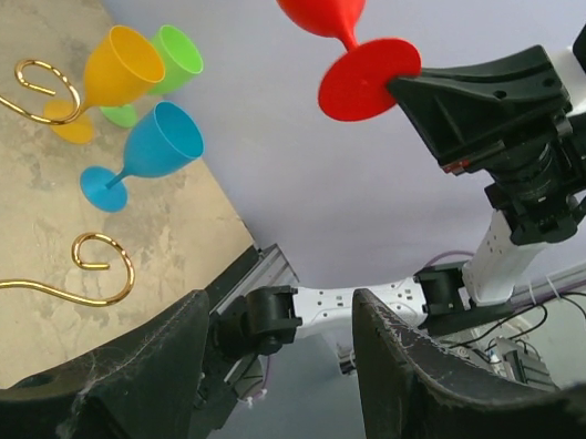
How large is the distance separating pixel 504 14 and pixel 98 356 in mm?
756

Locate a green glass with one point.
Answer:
(176,55)

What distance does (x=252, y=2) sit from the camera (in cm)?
78.3

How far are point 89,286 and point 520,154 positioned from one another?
50.6 cm

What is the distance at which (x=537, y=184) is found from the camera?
1.222 feet

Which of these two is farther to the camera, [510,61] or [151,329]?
[510,61]

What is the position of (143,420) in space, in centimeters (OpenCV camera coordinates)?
(-3.0, 4.0, 8.6)

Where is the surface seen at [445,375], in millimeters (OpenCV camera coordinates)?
(27, 28, 75)

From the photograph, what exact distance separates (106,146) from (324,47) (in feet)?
1.33

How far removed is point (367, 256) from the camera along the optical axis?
0.88 m

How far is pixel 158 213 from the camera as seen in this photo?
70.8cm

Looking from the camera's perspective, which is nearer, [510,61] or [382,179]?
[510,61]

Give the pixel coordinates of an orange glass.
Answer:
(121, 67)

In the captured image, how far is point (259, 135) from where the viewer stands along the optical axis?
0.87m

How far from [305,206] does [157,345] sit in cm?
79.6

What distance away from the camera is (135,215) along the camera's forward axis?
66.5cm

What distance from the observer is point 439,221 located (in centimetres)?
80.3

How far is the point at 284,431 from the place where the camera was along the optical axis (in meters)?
0.70

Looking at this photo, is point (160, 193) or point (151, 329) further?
point (160, 193)
